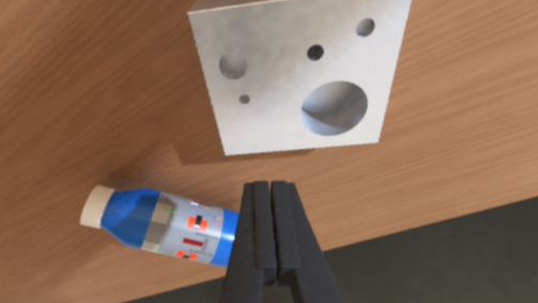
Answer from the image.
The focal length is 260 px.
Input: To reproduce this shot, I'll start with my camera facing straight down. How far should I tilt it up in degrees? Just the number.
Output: 42
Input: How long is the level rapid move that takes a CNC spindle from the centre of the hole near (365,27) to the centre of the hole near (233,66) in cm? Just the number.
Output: 5.9
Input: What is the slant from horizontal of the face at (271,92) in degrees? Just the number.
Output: 0
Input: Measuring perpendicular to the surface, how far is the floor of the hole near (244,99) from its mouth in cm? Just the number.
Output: 0.4
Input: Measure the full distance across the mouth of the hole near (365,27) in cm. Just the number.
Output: 0.8
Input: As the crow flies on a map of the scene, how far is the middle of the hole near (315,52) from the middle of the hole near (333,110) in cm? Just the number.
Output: 3.4
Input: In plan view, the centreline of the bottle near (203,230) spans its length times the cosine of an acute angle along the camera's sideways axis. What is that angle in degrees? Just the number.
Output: 26
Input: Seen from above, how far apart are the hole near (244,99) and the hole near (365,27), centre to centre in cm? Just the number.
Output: 6.2
